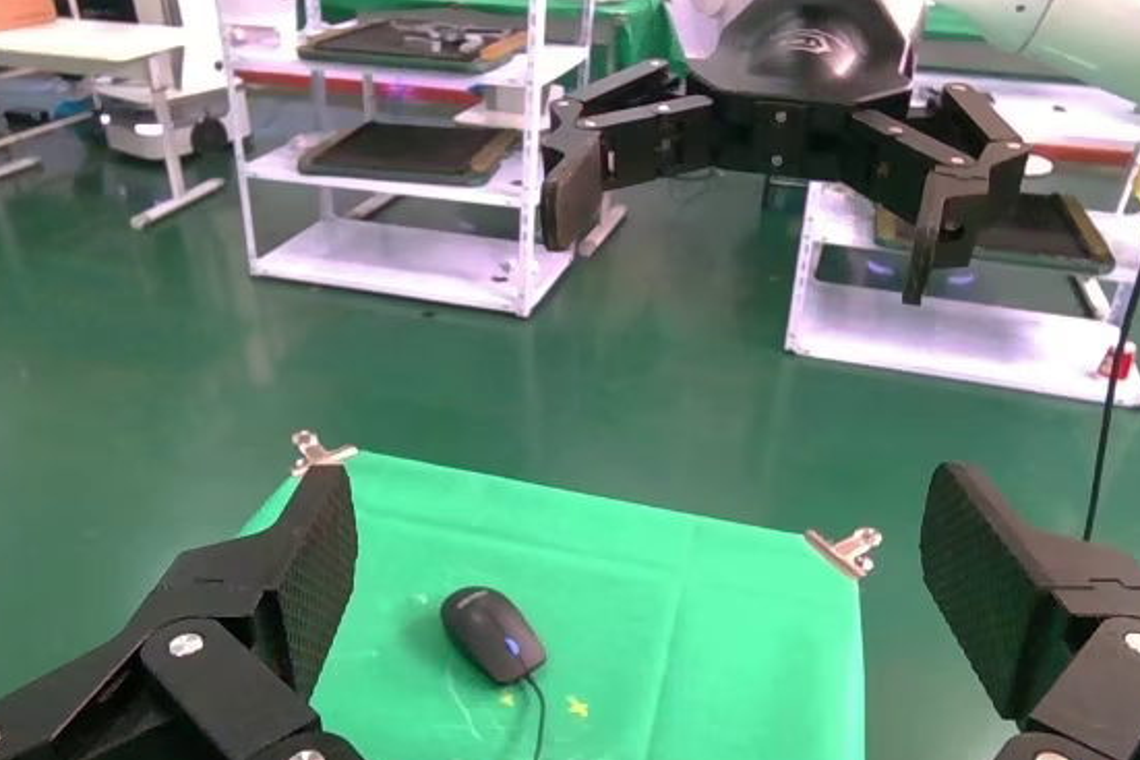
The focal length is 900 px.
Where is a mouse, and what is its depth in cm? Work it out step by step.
Location: (487, 624)
Edges: (454, 594), (531, 671)
Apparent span = √((531 - 454)² + (671 - 594)²) = 109 px
True span ≈ 9.4 cm
Depth = focal length · true span / apparent span = 900 · 9.4 / 109 = 77.6 cm
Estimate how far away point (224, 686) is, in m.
0.097
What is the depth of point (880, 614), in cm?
169.5
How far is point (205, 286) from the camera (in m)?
2.716
